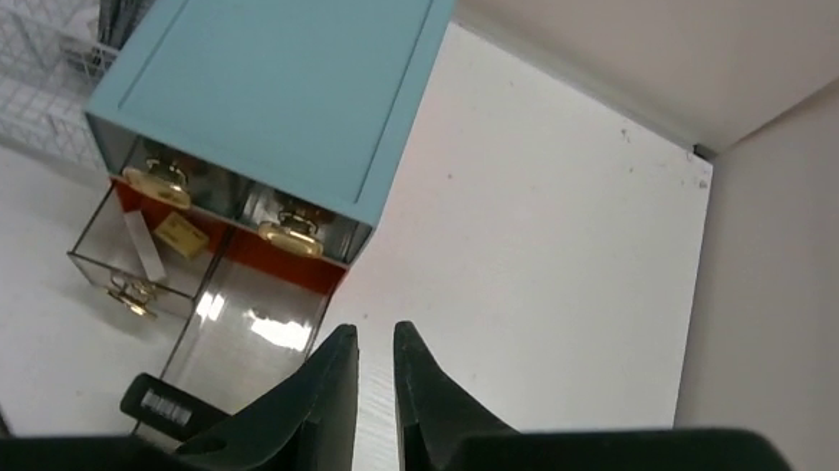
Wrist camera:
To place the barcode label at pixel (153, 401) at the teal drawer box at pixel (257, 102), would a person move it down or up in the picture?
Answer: up
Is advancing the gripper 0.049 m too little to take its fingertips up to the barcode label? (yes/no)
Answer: Yes
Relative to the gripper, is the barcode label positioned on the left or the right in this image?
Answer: left
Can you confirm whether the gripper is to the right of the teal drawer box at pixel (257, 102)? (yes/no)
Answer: Yes
